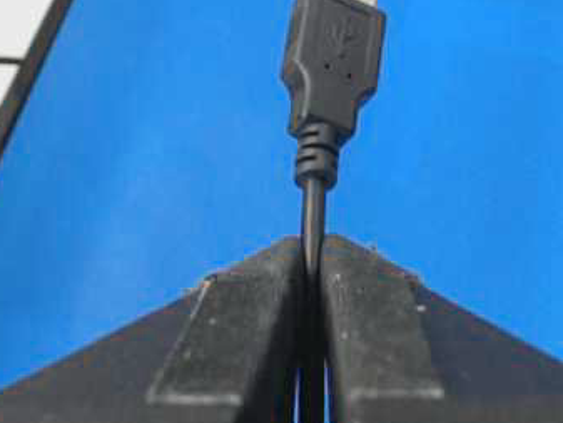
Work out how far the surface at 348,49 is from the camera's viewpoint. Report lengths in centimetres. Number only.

15.4

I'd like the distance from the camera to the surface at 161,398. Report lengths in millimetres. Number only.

93

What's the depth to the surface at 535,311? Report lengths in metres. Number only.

0.278

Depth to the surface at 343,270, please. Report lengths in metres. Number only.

0.130

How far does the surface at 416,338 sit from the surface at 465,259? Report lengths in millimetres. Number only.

183

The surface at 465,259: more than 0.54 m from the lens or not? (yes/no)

no

